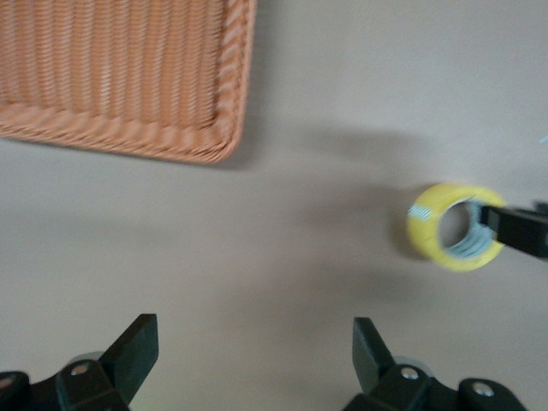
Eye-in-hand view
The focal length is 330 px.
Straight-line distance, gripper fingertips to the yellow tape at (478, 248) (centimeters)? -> 39.4 cm
